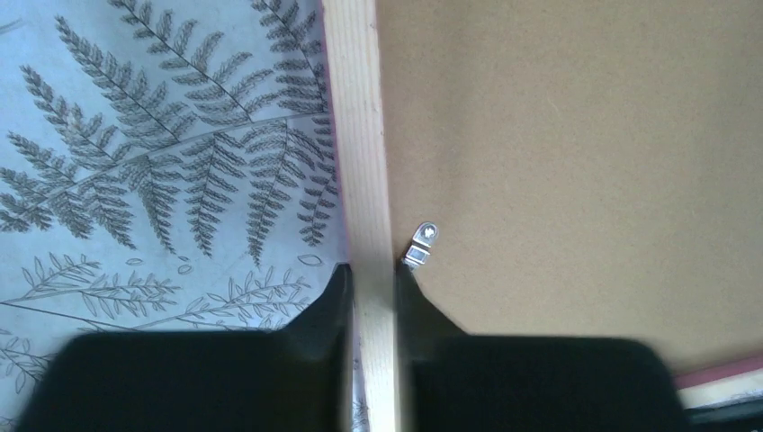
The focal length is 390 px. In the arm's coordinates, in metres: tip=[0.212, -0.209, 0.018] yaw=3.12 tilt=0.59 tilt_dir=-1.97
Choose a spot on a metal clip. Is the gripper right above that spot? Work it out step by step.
Metal clip: pixel (427, 231)
Where the gripper would land: (373, 261)
Gap right in the image ≈ 0.022 m
Gap up in the image ≈ 0.011 m
Image right, in the arm's axes = (cos(yaw), sin(yaw)) = (cos(3.12), sin(3.12)) = (-1.000, 0.022)
Image up, in the arm's axes = (-sin(yaw), cos(yaw)) = (-0.022, -1.000)
Move = gap right × image right + gap up × image up = 0.022 × (-1.000, 0.022) + 0.011 × (-0.022, -1.000) = (-0.022, -0.011) m
Target = tip + move = (0.212, -0.209) + (-0.022, -0.011) = (0.190, -0.220) m
Length of the move = √((-0.022)² + (-0.011)²) = 0.025 m
Lined up (within 0.02 m)? 0.025 ≥ 0.02, so no
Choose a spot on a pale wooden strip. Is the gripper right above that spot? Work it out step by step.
Pale wooden strip: pixel (366, 148)
Where the gripper would land: (373, 261)
Gap right in the image ≈ -0.005 m
Gap up in the image ≈ 0.047 m
Image right, in the arm's axes = (cos(yaw), sin(yaw)) = (cos(3.12), sin(3.12)) = (-1.000, 0.022)
Image up, in the arm's axes = (-sin(yaw), cos(yaw)) = (-0.022, -1.000)
Move = gap right × image right + gap up × image up = -0.005 × (-1.000, 0.022) + 0.047 × (-0.022, -1.000) = (0.004, -0.047) m
Target = tip + move = (0.212, -0.209) + (0.004, -0.047) = (0.216, -0.256) m
Length of the move = √(0.004² + (-0.047)²) = 0.047 m
Lined up (within 0.02 m)? 0.047 ≥ 0.02, so no
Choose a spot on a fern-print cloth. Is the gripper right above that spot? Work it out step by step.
Fern-print cloth: pixel (173, 229)
Where the gripper would land: (373, 261)
Gap right in the image ≈ -0.072 m
Gap up in the image ≈ 0.017 m
Image right, in the arm's axes = (cos(yaw), sin(yaw)) = (cos(3.12), sin(3.12)) = (-1.000, 0.022)
Image up, in the arm's axes = (-sin(yaw), cos(yaw)) = (-0.022, -1.000)
Move = gap right × image right + gap up × image up = -0.072 × (-1.000, 0.022) + 0.017 × (-0.022, -1.000) = (0.072, -0.019) m
Target = tip + move = (0.212, -0.209) + (0.072, -0.019) = (0.284, -0.228) m
Length of the move = √(0.072² + (-0.019)²) = 0.074 m
Lined up (within 0.02 m)? 0.074 ≥ 0.02, so no
